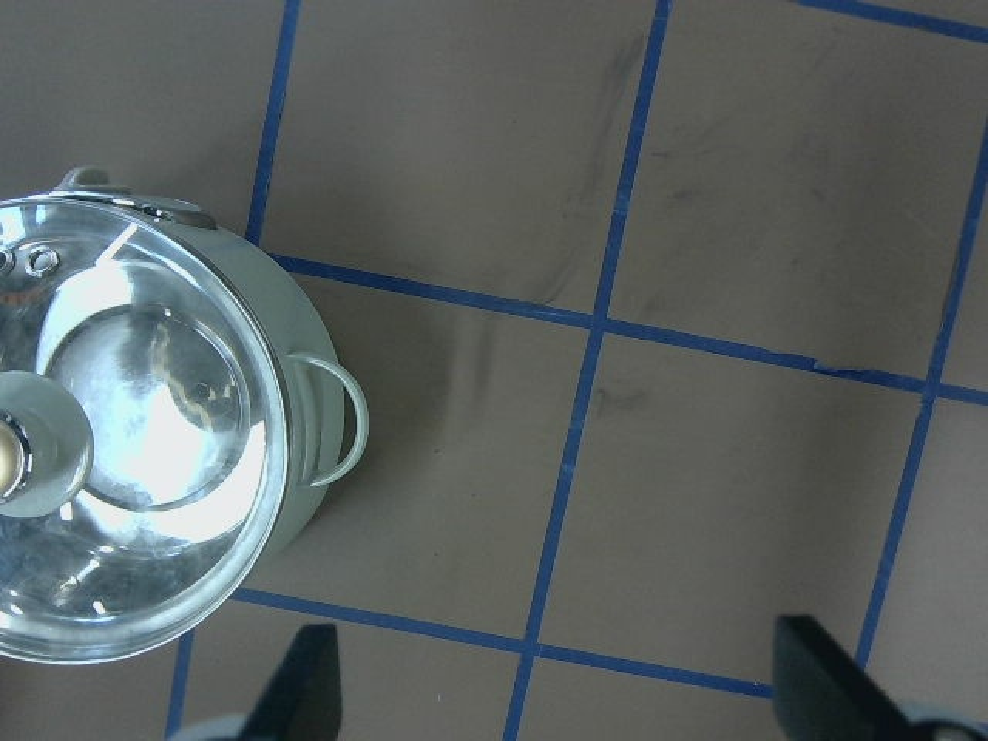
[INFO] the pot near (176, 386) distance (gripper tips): 12.8 inches
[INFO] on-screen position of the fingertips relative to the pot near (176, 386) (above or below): below
